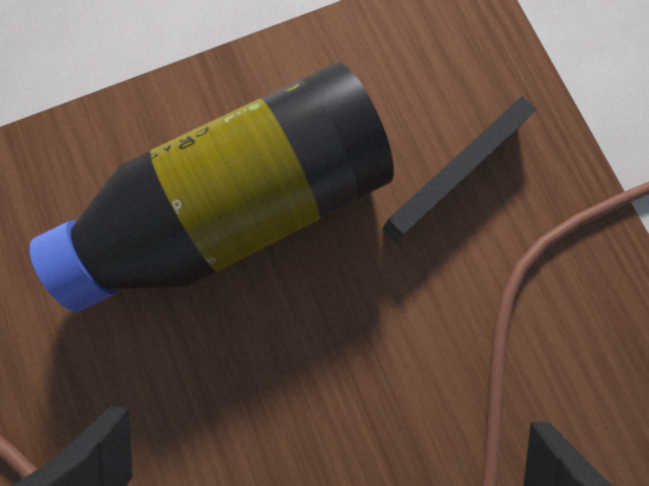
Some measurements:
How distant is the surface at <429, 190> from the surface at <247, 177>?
7.2 centimetres.
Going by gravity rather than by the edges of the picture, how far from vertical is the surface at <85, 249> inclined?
64°.
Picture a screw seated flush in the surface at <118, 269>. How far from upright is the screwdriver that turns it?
50°.
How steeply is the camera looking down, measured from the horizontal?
80°.
